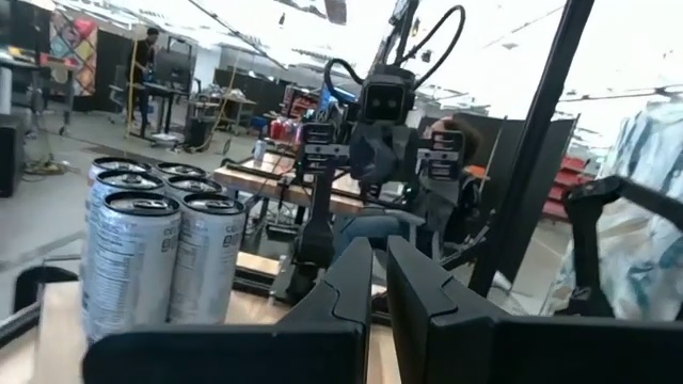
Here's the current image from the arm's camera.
sensor-to-pixel 339,161 distance: 1.3 feet
nearest to cam (pixel 506,50|pixel 124,102): pixel 506,50
pixel 425,352 camera distance: 0.2 feet
more distant of pixel 48,155 / pixel 88,53: pixel 88,53
pixel 418,171 depth (from camera): 1.3 feet
